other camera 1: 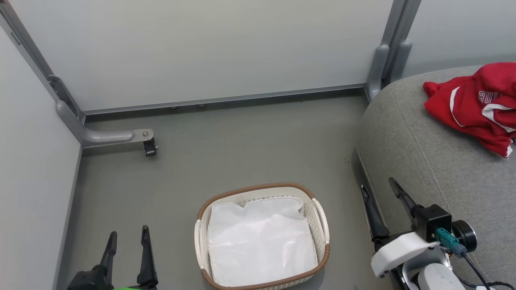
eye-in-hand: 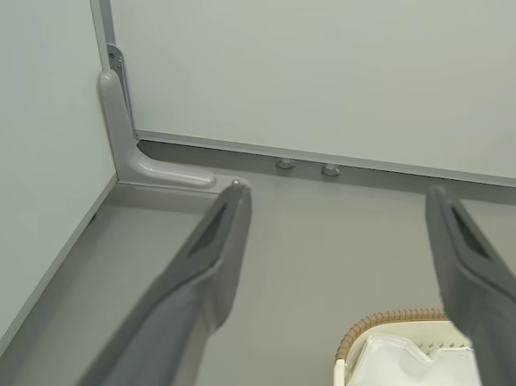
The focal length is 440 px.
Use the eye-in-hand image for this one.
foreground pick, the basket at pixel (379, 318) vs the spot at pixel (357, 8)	the basket at pixel (379, 318)
